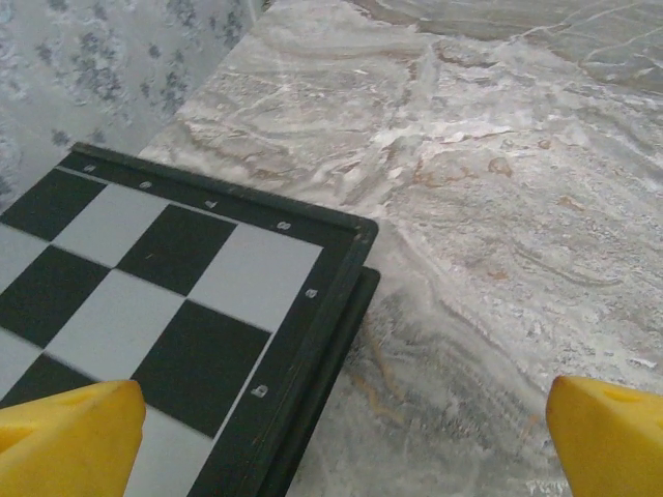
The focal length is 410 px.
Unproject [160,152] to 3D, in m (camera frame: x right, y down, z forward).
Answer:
(-0.122, -0.067, 0.280)

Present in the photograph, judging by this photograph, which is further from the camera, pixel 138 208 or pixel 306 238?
pixel 138 208

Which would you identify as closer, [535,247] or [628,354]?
[628,354]

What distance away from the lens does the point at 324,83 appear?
306 mm

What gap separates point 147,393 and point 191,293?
40 millimetres

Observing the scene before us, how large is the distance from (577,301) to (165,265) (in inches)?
7.22

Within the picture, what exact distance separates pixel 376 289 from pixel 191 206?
0.10m

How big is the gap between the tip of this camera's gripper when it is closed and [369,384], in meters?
0.09

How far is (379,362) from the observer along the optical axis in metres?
0.18

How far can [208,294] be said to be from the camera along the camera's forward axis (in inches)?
6.29

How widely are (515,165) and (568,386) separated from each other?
0.590 ft

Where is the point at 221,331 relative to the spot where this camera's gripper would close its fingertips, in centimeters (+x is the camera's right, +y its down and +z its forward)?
(-4.4, -0.4, 5.7)

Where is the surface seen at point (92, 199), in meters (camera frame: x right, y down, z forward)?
(-0.121, -0.025, 0.199)

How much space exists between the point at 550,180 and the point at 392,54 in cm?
16.7

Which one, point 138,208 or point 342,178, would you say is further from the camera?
point 342,178

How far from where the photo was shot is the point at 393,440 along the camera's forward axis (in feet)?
0.52

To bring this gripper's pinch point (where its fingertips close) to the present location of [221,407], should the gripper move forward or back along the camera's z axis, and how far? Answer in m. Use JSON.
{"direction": "forward", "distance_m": 0.041}

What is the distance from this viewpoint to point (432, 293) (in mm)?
195

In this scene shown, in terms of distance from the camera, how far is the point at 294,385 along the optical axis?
13.6 centimetres

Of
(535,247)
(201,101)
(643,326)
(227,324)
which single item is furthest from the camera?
(201,101)

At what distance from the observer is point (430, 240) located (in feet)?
0.70

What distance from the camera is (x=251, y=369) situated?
141 mm

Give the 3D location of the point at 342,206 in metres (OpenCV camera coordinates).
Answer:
(0.003, -0.024, 0.233)

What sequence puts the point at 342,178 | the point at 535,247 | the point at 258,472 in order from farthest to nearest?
the point at 342,178, the point at 535,247, the point at 258,472

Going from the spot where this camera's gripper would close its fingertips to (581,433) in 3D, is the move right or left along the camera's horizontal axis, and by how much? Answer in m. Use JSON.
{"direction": "right", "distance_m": 0.048}

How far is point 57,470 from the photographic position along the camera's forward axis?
6.7 centimetres

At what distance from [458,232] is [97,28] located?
292mm
